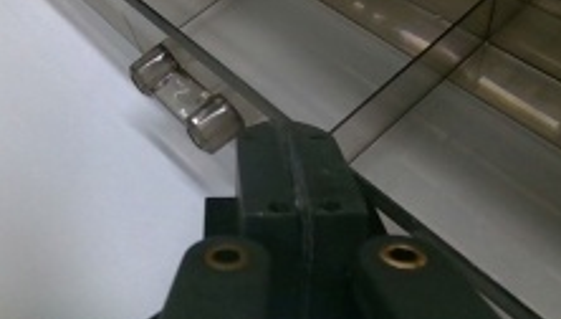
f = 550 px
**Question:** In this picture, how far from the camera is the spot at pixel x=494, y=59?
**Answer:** 145 mm

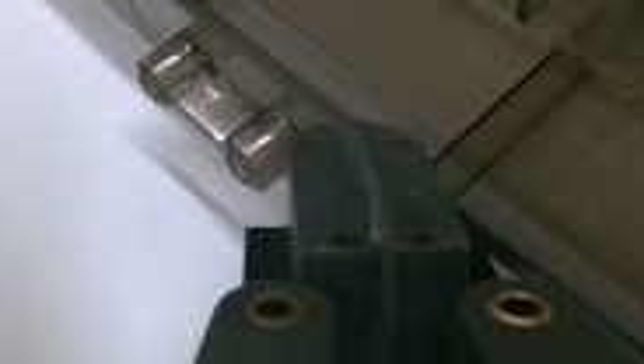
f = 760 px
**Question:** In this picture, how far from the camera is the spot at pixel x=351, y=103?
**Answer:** 146 mm

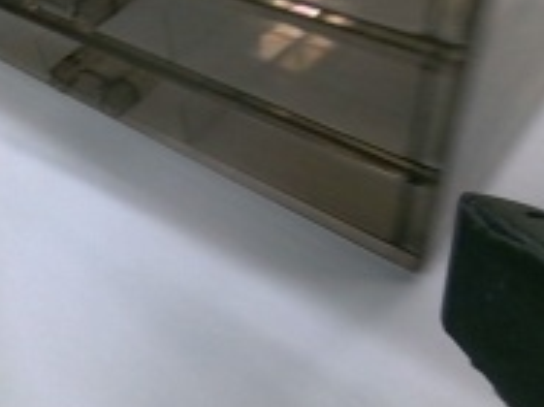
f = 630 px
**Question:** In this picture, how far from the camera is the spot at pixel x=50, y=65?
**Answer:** 222 mm

